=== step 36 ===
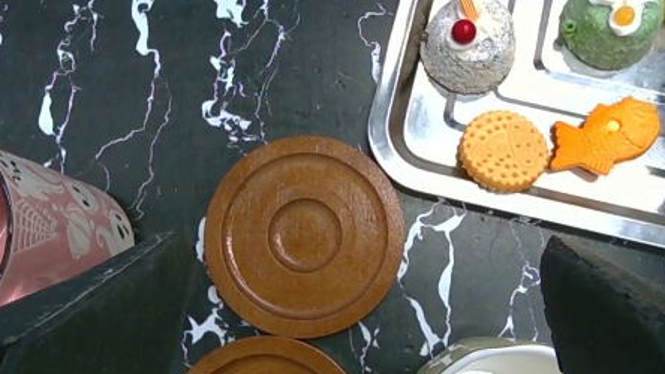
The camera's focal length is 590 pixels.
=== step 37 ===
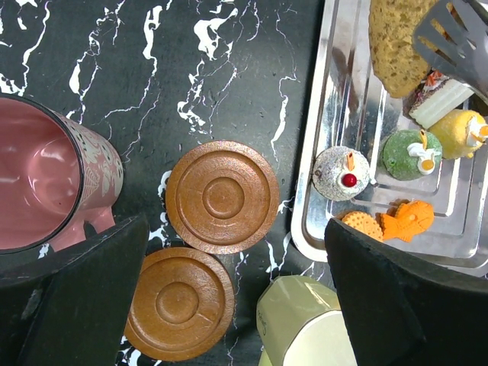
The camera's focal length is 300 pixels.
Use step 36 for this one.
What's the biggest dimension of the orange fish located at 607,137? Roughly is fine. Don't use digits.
Six centimetres
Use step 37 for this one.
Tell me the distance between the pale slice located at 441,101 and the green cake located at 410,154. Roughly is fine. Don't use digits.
Seven centimetres
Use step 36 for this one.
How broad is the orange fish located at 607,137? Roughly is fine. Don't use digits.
Three centimetres
